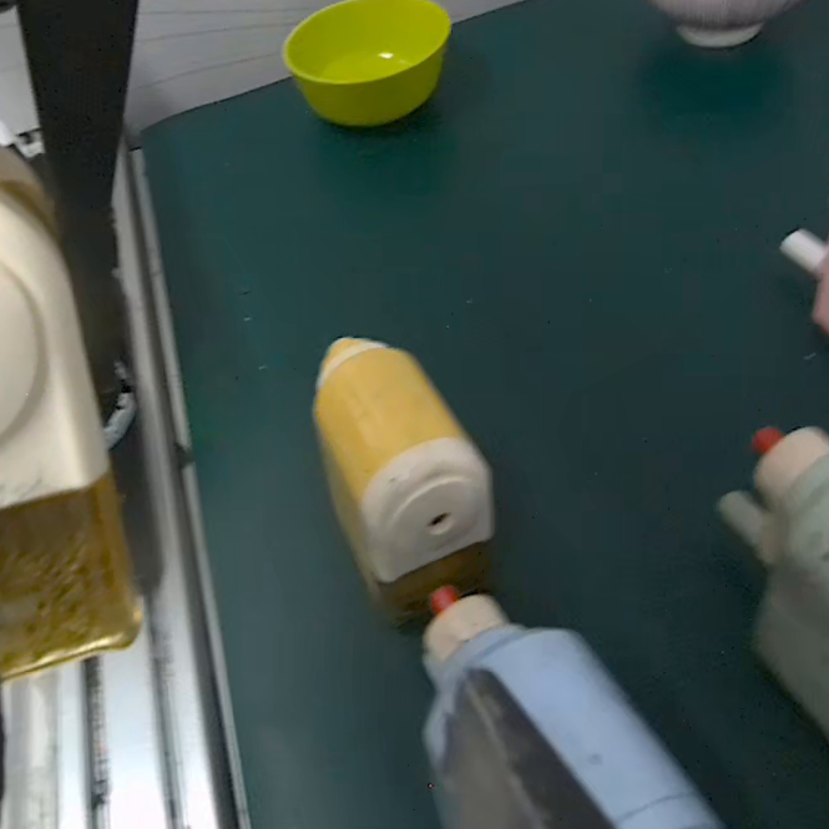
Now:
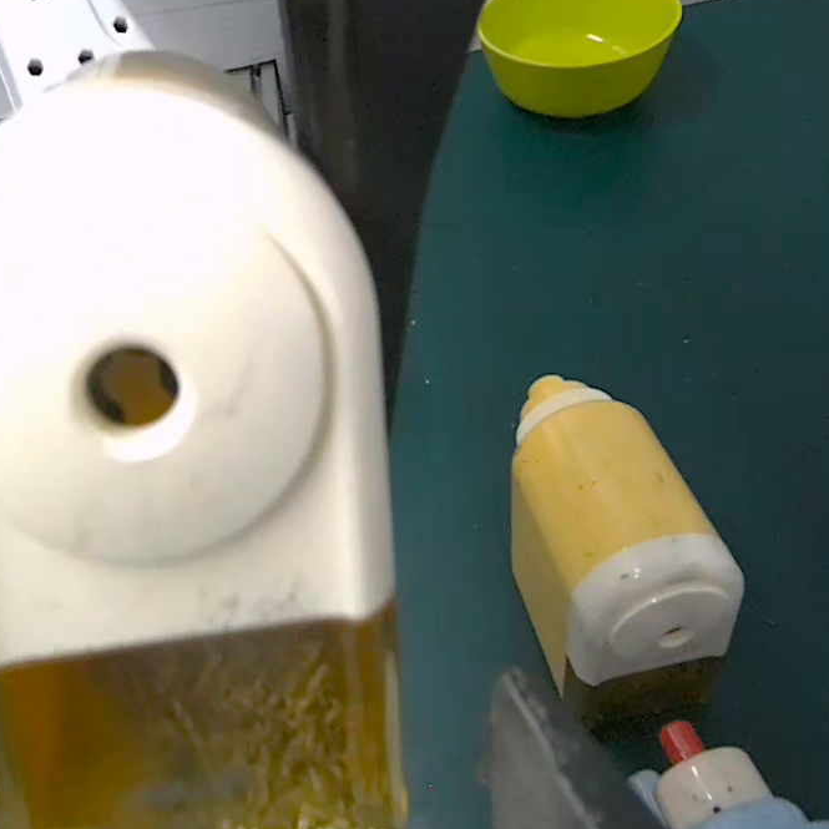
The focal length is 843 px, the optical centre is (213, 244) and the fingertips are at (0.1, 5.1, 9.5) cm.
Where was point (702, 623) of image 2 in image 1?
[459, 509]
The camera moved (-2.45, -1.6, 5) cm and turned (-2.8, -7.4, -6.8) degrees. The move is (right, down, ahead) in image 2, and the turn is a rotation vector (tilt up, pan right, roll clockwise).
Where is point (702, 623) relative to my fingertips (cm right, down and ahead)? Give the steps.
Match in image 1: (459, 509)
Lens distortion: small
With the camera's turn undone = (459, 509) rotated by (2.8, 7.4, 6.8) degrees = (545, 510)
Disparity in x = 545 − 702 = -157 px
Pixels from centre = 545 − 213 = 332 px
Depth = (focal length × move right − pixels from centre × move ahead) ÷ disparity = (843 × (-2.45) − 332 × 5) ÷ (-157) = (-2065.35 − 1660) ÷ (-157) = -3725.35 ÷ (-157) = 23.7 cm
Right of the camera ≈ 13.7 cm
Down from the camera ≈ 10.0 cm
From the fingertips = (right, down, depth) − fingertips = (13.7, 10.0, 23.7) − (0.1, 5.1, 9.5) = (13.6, 4.9, 14.2) cm
Is that point where the fingertips would close? no
